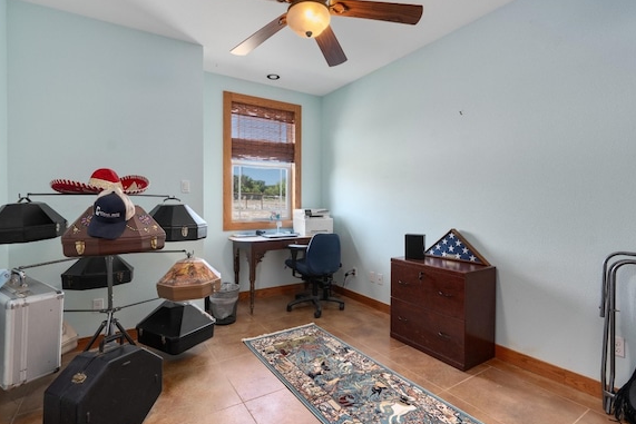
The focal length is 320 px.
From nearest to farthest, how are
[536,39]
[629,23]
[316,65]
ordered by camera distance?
[629,23] → [536,39] → [316,65]

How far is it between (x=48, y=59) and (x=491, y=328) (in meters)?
4.16

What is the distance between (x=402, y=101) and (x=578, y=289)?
2.24 metres

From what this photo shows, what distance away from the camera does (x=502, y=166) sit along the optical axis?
252 cm

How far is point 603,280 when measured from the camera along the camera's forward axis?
6.26 feet

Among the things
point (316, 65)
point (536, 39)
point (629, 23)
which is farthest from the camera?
point (316, 65)

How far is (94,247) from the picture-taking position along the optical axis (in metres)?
1.78

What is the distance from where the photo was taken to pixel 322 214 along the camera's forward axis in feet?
14.0

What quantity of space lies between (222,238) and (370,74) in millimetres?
2670

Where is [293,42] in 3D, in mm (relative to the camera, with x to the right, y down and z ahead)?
(-233, -1617, 3010)

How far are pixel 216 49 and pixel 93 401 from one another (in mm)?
3032

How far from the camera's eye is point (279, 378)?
7.32ft

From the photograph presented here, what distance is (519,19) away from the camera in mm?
2373

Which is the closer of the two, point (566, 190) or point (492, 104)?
point (566, 190)

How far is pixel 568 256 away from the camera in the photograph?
217 centimetres

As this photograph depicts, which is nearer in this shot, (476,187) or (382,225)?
(476,187)

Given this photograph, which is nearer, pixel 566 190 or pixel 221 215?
pixel 566 190

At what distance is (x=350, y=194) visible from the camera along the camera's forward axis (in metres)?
4.15

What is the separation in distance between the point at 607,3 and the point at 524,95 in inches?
25.2

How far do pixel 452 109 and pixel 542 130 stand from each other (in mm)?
797

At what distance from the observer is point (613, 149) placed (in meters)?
1.96

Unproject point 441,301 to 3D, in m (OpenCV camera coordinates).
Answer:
(0.97, 0.70, 2.52)

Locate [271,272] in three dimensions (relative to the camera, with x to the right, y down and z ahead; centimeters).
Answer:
(-62, 80, 424)
